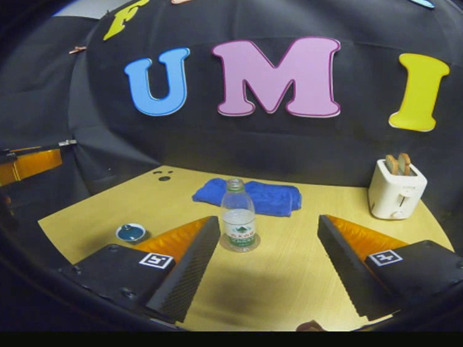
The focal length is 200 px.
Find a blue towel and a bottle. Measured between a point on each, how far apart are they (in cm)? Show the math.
Blue towel: pixel (274, 197), depth ≈ 66.4 cm
Bottle: pixel (239, 238), depth ≈ 40.0 cm
Gap across the image ≈ 10.7 cm
Depth gap = 66.4 - 40.0 = 26.4 cm
Straight-line distance = √(gap across the image² + depth gap²) = √(10.7² + 26.4²) = 28.5 cm
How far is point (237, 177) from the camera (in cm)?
80.3
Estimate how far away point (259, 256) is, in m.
0.42
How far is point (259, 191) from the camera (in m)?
0.70
